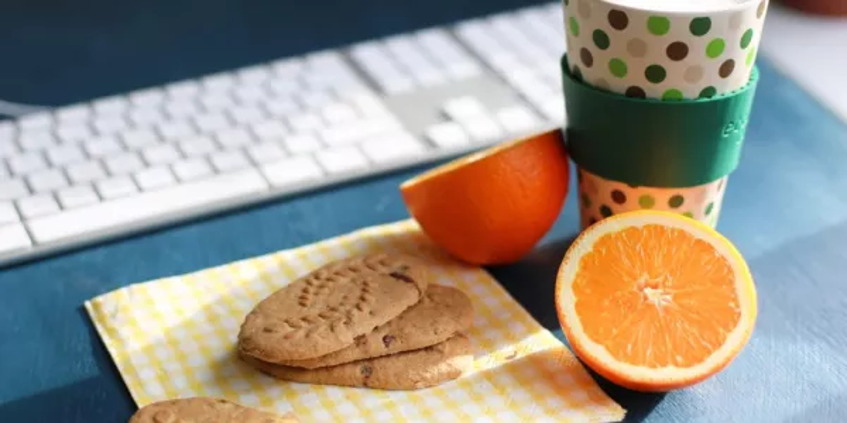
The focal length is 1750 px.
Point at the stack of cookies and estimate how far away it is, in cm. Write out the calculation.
Location: (360, 326)
Edge pixels: (239, 334), (470, 323)
Size in the image = sqrt((470 - 239)^2 + (334 - 323)^2) = 231 px
Actual size: about 8.8 cm
Distance = focal length * actual size / size in the image = 1750 * 8.8 / 231 = 66.7 cm
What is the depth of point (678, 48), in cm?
65.8
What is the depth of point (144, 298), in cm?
71.5
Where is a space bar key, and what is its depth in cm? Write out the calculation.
Location: (143, 206)
Edge pixels: (30, 231), (264, 181)
Size in the image = sqrt((264 - 30)^2 + (231 - 181)^2) = 239 px
Actual size: about 10.6 cm
Distance = focal length * actual size / size in the image = 1750 * 10.6 / 239 = 77.6 cm
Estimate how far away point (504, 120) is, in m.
0.824
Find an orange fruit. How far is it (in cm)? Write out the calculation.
Location: (655, 301)
Edge pixels: (556, 281), (754, 319)
Size in the image = sqrt((754 - 556)^2 + (319 - 281)^2) = 202 px
Actual size: about 7.5 cm
Distance = focal length * actual size / size in the image = 1750 * 7.5 / 202 = 65.0 cm
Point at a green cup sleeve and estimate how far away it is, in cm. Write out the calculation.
Location: (655, 134)
Edge pixels: (566, 129), (743, 140)
Size in the image = sqrt((743 - 566)^2 + (140 - 129)^2) = 177 px
Actual size: about 6.9 cm
Distance = focal length * actual size / size in the image = 1750 * 6.9 / 177 = 68.2 cm
